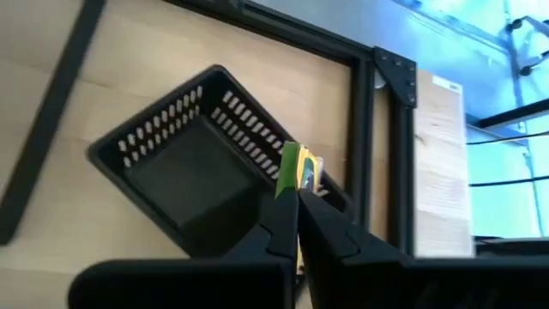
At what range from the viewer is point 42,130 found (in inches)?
8.09

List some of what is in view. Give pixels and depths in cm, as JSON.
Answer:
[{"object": "black basket", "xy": [185, 175], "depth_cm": 23.4}]

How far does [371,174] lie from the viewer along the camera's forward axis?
0.914 feet

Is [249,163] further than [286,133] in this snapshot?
Yes

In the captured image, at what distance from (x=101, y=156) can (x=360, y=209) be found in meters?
0.219

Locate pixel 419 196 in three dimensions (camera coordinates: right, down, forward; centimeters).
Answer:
(15.5, 4.6, 29.5)

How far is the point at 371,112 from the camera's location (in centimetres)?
29.4

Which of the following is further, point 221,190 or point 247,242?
point 221,190

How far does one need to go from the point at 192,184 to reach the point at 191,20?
15.9 centimetres

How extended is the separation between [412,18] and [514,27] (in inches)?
39.02

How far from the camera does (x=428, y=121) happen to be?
338 millimetres

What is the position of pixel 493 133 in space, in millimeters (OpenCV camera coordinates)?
(1341, -121, 1686)

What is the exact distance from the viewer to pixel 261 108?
22.2cm

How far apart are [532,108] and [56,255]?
207.5 centimetres

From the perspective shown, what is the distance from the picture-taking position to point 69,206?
202mm

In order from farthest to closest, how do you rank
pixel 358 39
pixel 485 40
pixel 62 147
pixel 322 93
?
pixel 485 40 > pixel 358 39 > pixel 322 93 > pixel 62 147

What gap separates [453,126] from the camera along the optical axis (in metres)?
0.360

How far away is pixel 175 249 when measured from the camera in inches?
8.61
